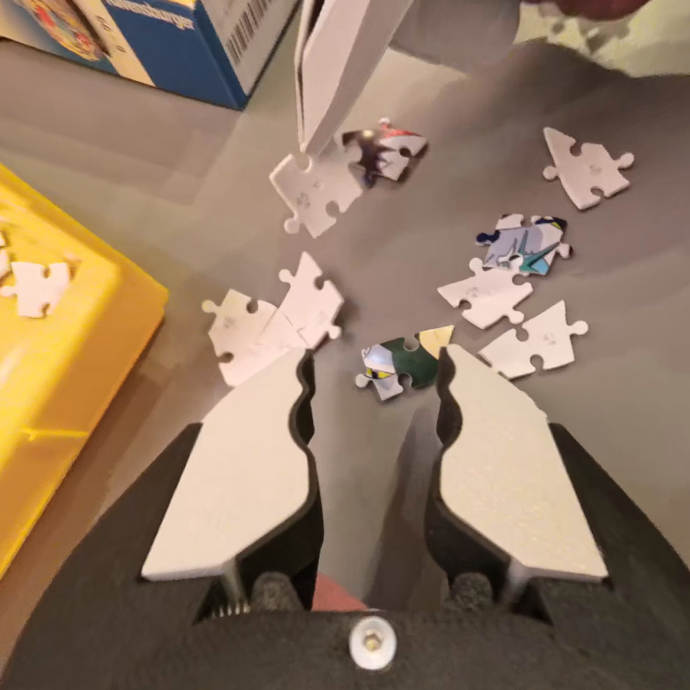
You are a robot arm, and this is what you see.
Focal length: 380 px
Which is further into the scene, the yellow bin seen at 46,417 or the spot at 395,78? the spot at 395,78
What's the z-distance of the puzzle box seen at 144,17 from the camera? Measure in cm. 18.2 cm
Measure the straight-line distance from the yellow bin seen at 46,417 to the puzzle box seen at 144,17. Measure in cm. 16.9 cm
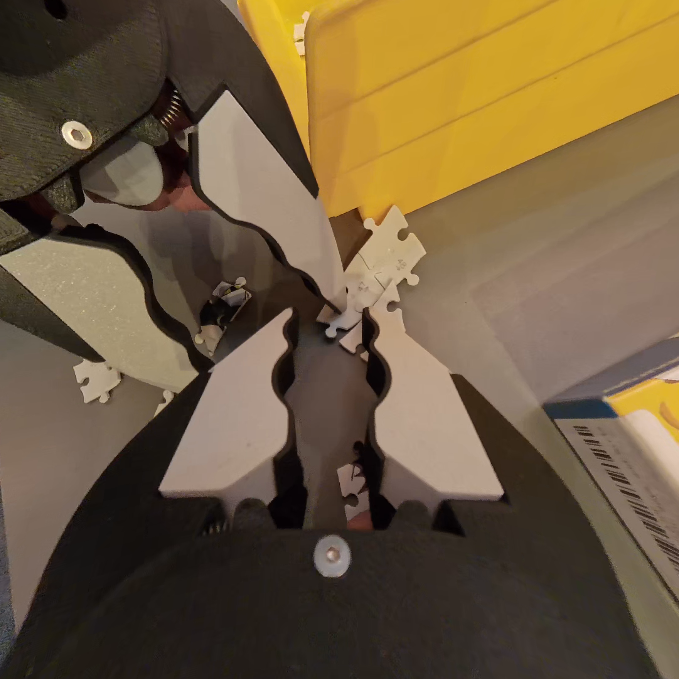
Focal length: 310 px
Which is further into the scene, the yellow bin seen at 481,105 or the spot at 578,337? the spot at 578,337
What's the z-distance of the spot at 119,200 from the camera? Measure in cm. 10.7 cm
Measure the straight-line distance from the yellow bin seen at 481,105 to the spot at 478,82. Measure in cm. 1.1 cm
